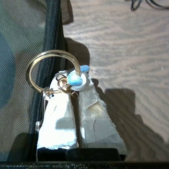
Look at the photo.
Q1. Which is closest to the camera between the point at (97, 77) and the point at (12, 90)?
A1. point at (12, 90)

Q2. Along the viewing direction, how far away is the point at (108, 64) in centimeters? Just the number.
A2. 29.5

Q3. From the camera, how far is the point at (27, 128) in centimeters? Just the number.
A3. 11.5

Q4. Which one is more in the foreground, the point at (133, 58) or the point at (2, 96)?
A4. point at (2, 96)

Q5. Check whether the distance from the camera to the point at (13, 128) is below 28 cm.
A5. yes

